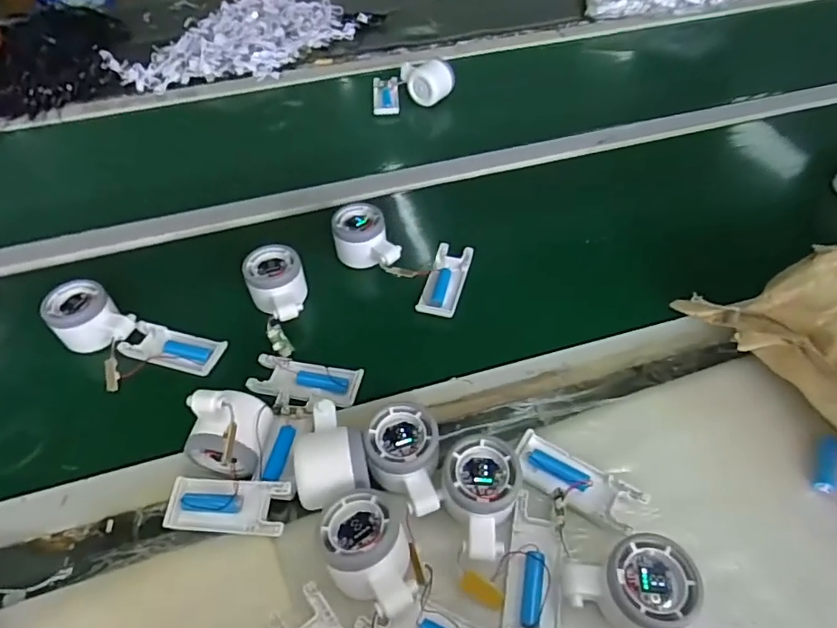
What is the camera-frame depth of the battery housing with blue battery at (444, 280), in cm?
59.9
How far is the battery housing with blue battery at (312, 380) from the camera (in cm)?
51.0
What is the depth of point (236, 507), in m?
0.414
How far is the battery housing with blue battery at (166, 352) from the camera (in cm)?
54.7
